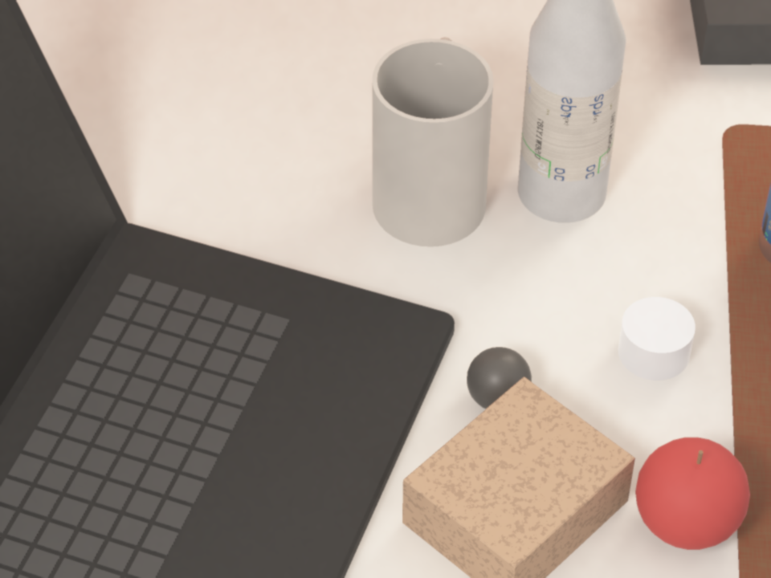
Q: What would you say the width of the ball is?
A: 0.04 meters
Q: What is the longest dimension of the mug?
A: 0.14 meters
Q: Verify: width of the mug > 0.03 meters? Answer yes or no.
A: Yes
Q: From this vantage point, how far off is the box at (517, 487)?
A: 1.14 meters
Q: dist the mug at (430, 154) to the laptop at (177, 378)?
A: 0.21 meters
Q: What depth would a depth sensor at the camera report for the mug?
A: 1.25 meters
